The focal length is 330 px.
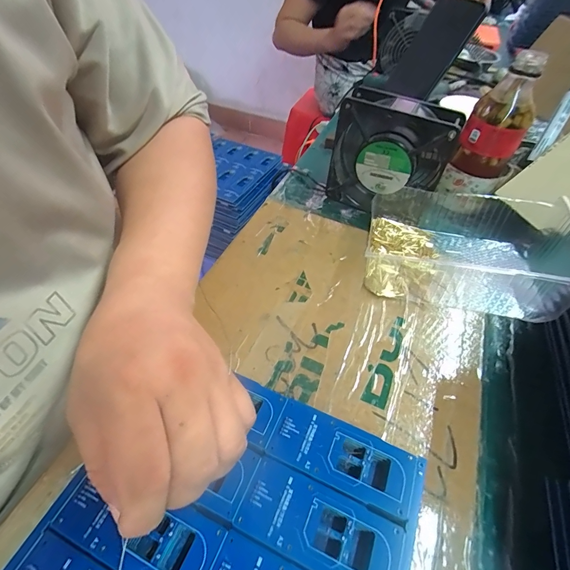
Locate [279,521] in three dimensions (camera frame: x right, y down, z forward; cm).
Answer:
(-0.3, 13.4, 18.9)

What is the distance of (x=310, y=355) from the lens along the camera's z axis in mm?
278

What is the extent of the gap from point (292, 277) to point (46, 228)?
0.201 metres

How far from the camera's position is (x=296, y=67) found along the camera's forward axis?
1.217 meters

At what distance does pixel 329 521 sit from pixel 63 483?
6.65 inches

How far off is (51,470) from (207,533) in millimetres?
113

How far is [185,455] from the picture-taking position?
0.495 ft

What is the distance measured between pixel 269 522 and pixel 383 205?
350 millimetres

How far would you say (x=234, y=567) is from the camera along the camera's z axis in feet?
0.575

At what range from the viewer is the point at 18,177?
0.179 metres

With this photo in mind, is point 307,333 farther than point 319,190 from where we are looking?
No

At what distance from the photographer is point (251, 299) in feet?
1.006

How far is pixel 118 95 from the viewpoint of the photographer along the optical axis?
247 millimetres

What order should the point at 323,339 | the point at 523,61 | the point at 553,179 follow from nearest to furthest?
the point at 323,339
the point at 523,61
the point at 553,179

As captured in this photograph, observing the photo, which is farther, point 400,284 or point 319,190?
point 319,190

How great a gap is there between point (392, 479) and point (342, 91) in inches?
46.06

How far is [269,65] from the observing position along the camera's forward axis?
4.428 feet

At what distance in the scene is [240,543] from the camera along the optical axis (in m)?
0.182

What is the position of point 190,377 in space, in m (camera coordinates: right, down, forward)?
(-0.046, 0.045, 0.164)

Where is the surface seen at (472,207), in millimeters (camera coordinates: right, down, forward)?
(227, -93, 403)

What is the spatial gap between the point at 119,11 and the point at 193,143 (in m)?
0.100

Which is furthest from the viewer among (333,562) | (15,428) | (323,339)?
(323,339)

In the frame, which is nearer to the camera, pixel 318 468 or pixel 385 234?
pixel 318 468
